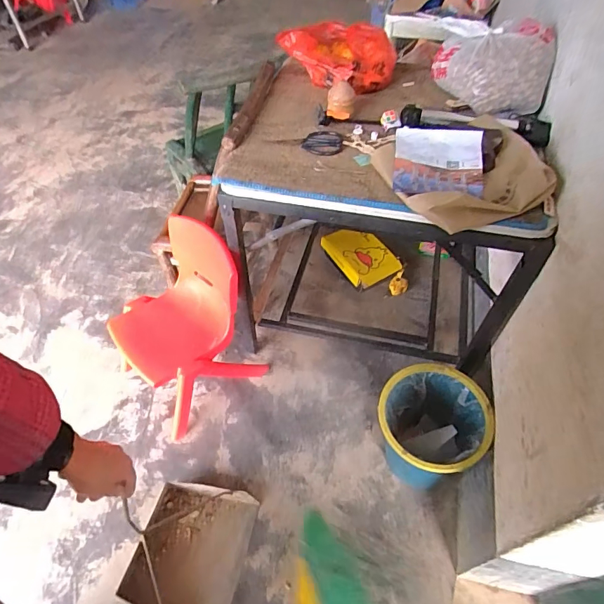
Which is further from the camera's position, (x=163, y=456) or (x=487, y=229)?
(x=163, y=456)

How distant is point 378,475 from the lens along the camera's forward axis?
1.16 meters

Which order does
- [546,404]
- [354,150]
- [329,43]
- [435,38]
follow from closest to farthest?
1. [546,404]
2. [354,150]
3. [329,43]
4. [435,38]

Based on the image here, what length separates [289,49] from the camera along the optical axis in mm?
1127

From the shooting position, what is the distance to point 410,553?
40.84 inches

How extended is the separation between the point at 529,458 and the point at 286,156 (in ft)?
2.51

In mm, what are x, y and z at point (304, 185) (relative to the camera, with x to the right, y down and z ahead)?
(5, -240, 867)

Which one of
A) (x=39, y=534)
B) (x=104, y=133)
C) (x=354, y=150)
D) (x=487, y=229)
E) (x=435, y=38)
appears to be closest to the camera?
(x=487, y=229)

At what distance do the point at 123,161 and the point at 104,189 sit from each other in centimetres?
35.3

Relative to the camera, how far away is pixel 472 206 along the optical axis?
0.76 m

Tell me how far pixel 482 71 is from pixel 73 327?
1.48m

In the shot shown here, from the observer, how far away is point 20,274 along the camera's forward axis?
1745mm

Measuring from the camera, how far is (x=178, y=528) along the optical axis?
1.05 metres

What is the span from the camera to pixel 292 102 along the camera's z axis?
1102 millimetres

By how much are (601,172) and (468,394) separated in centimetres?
54.7

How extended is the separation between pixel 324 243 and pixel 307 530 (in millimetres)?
987

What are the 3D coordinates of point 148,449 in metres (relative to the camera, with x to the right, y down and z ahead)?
(-0.447, 0.431, 1.232)

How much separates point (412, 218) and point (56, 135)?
2.44m

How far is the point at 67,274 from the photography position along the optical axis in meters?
1.70

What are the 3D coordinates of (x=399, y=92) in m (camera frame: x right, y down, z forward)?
(0.258, -0.552, 1.113)

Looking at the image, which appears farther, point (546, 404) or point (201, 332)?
point (201, 332)

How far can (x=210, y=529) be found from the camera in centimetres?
105.5

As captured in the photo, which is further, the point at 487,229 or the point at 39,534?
the point at 39,534
